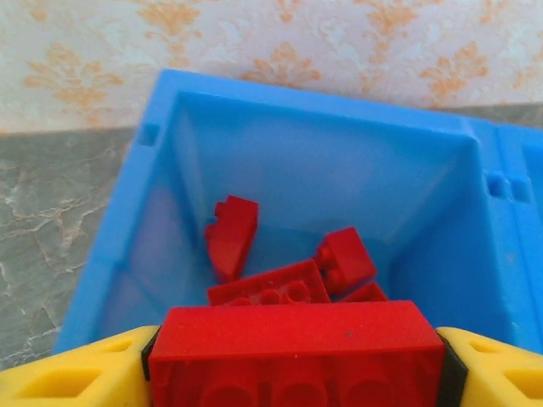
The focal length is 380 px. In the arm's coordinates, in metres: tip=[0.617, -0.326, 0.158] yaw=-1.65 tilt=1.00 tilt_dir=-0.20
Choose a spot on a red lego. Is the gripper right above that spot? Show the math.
Red lego: at (319, 369)
Spot straight below the gripper: (298, 347)
Offset right in the picture ≈ 0.002 m
Offset up in the picture ≈ -0.008 m
Picture right, in the arm's axes = (cos(yaw), sin(yaw)) = (cos(-1.65), sin(-1.65)) = (-0.079, -0.997)
Picture up, in the arm's axes = (-sin(yaw), cos(yaw)) = (0.997, -0.079)
Move = offset right × picture right + offset up × picture up = 0.002 × (-0.079, -0.997) + (-0.008) × (0.997, -0.079) = (-0.008, -0.001) m
Target = tip + move = (0.617, -0.326) + (-0.008, -0.001) = (0.609, -0.327) m
Distance to move = √((-0.008)² + (-0.001)²) = 0.008 m
Lined up (within 0.02 m)? 0.008 < 0.02, so yes
